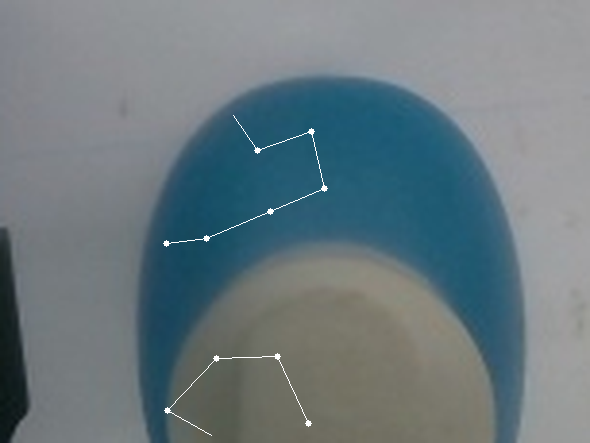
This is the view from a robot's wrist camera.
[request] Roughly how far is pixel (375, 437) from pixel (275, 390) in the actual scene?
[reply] 13 mm
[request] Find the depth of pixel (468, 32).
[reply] 278 mm
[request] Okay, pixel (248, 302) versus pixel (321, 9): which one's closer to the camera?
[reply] pixel (248, 302)
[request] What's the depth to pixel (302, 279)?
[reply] 102 mm
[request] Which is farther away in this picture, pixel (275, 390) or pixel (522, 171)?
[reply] pixel (522, 171)
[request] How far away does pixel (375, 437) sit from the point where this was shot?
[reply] 100 mm
